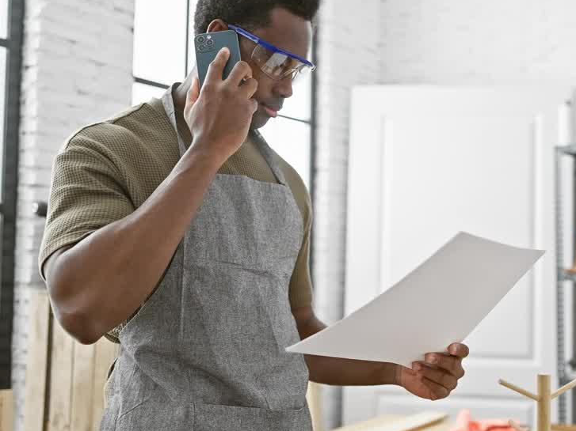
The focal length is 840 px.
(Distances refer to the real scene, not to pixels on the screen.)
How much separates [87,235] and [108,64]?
212cm

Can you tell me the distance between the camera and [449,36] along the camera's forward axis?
479cm

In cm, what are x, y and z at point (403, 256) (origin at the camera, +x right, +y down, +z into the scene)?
(61, 22, 440)

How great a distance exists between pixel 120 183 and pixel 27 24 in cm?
191

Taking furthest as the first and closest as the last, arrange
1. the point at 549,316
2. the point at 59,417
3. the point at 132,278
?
1. the point at 549,316
2. the point at 59,417
3. the point at 132,278

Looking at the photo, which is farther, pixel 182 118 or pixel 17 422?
pixel 17 422

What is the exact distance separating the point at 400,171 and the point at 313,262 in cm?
69

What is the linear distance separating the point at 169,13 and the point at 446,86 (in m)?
1.58

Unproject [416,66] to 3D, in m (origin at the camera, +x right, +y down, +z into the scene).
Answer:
(0.76, -0.88, 4.88)

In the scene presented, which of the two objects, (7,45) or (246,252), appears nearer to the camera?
(246,252)

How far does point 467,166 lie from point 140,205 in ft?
10.7

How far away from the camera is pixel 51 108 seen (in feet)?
9.76

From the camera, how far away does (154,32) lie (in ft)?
11.9

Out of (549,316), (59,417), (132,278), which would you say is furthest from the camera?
(549,316)

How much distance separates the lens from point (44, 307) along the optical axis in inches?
102

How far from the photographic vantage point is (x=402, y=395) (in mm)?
4411

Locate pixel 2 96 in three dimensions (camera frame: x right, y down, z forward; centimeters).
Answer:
(-98, -41, 298)

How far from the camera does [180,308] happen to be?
1320 mm

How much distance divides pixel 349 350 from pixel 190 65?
2598 mm

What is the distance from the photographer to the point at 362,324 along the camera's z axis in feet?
3.90

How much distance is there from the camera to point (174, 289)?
1.32 meters

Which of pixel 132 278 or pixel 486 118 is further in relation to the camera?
pixel 486 118

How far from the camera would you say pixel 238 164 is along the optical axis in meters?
1.52
